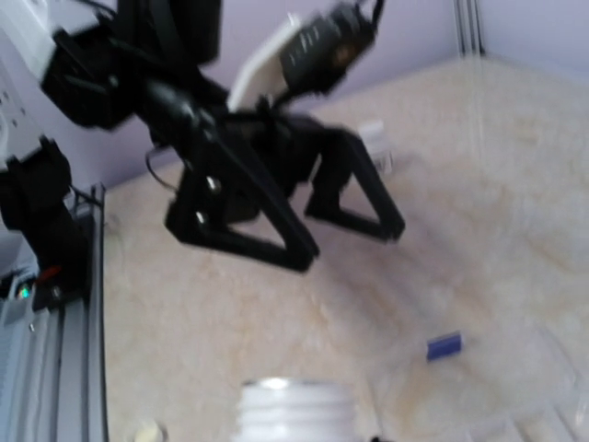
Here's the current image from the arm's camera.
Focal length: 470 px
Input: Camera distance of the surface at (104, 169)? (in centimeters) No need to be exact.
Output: Somewhere near 74 cm.
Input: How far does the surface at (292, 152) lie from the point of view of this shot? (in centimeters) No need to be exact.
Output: Maybe 29 cm.
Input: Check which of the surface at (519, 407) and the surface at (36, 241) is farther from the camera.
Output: The surface at (36, 241).
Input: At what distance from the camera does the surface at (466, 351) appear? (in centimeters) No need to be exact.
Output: Estimated at 31 cm.
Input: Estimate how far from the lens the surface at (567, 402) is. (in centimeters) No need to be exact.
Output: I'd say 25 cm.
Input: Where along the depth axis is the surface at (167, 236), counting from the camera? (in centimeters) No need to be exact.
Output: It's 54 cm away.
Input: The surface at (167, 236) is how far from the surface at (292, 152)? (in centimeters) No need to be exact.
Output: Roughly 30 cm.
